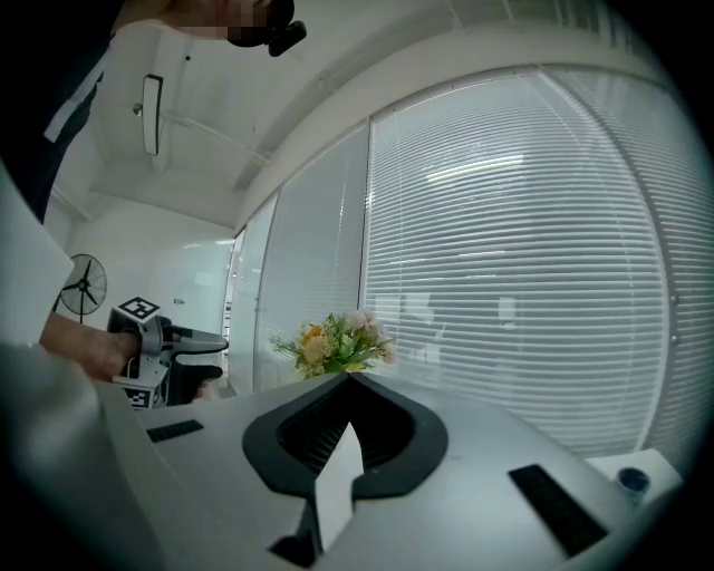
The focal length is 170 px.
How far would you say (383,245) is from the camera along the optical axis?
2.091 feet

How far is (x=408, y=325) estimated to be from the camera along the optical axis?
533mm

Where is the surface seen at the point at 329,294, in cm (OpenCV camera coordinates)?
(-12.4, 3.4, 78.1)

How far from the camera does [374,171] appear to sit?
28.26 inches

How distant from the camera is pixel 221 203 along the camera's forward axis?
7.240 feet

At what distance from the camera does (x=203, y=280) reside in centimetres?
200.5

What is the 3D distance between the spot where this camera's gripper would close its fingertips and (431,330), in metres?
0.45

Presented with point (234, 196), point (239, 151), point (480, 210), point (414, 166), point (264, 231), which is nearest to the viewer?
point (480, 210)

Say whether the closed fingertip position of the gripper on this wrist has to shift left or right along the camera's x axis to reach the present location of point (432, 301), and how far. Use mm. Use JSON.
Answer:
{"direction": "right", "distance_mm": 243}

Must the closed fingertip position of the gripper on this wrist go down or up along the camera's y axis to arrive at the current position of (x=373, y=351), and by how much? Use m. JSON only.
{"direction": "down", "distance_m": 0.095}

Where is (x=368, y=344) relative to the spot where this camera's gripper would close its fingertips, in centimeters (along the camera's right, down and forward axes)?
(3.5, 7.4, 26.3)

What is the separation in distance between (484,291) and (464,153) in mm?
510

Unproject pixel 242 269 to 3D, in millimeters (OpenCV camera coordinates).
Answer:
(-1317, -215, 1739)

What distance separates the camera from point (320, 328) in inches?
14.70

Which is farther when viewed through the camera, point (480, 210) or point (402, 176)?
point (402, 176)

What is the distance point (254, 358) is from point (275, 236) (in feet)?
3.32

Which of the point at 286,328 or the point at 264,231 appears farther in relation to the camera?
the point at 264,231

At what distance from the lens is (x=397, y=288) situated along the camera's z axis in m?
0.58

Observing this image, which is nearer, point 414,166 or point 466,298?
point 466,298

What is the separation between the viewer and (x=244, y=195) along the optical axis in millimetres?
2486

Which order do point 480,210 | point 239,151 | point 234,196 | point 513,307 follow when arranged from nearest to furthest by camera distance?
point 513,307 → point 480,210 → point 239,151 → point 234,196

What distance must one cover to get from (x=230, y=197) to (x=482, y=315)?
3.56 meters

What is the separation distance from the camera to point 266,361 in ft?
3.54

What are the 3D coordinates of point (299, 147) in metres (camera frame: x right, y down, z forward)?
(-0.553, -1.370, 1.324)

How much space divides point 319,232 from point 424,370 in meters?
0.82

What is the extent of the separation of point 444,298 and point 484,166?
18.75 inches

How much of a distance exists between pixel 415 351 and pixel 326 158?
1281 mm
